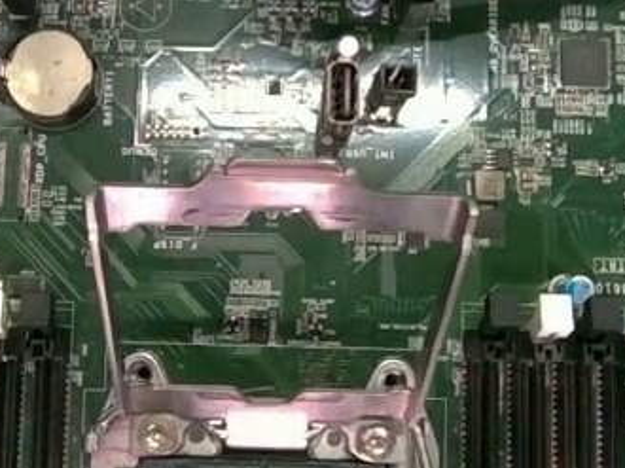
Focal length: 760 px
will need to grip the coin battery, how wide is it 2.3 cm.
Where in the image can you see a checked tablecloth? Checked tablecloth not visible.
